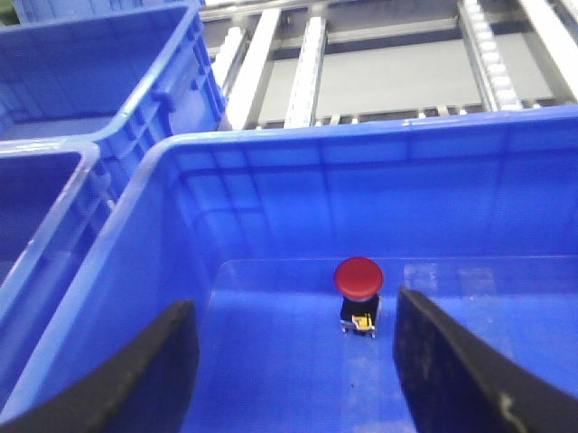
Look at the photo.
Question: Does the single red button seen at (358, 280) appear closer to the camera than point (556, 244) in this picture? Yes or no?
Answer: yes

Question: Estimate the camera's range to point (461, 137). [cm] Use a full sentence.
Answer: Relative to the camera, point (461, 137) sits at a depth of 33.6 centimeters.

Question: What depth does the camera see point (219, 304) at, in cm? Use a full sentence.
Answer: Along the camera's viewing axis, point (219, 304) is 44.5 centimeters out.

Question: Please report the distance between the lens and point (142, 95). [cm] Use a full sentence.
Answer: Seen from the camera, point (142, 95) lies at a depth of 45.8 centimeters.

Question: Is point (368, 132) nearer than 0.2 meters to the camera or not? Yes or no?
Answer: no

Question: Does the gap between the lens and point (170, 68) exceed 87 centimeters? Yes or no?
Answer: no

